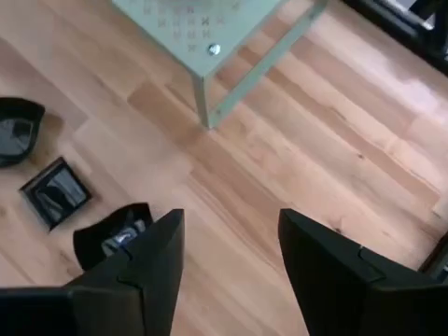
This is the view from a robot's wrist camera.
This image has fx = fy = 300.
| TCP lateral offset to the glossy black square mini plate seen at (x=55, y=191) | 18.3 cm left |
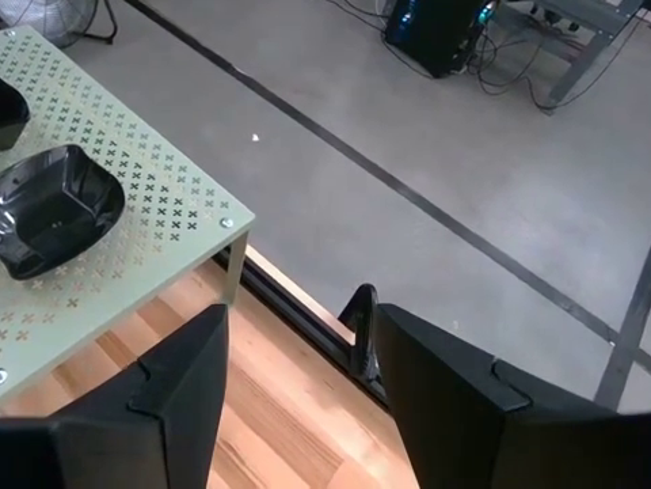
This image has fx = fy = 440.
| TCP lateral offset to the small glossy black square dish seen at (x=48, y=205) | 15.8 cm left |
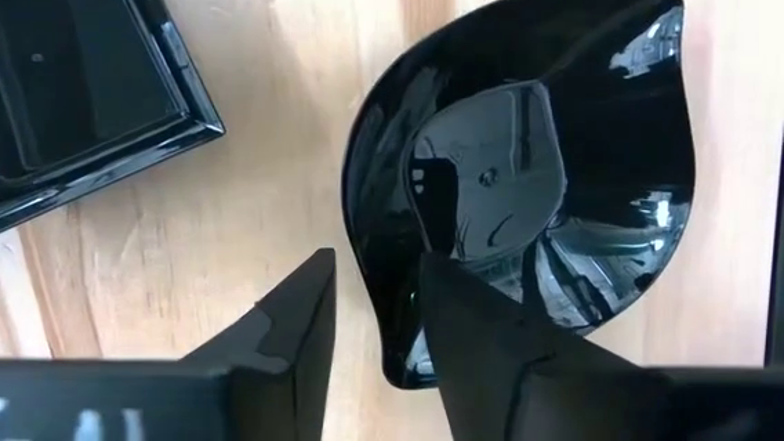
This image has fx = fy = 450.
| TCP lateral offset to the square plate seen at (x=55, y=100) | 7.7 cm left |
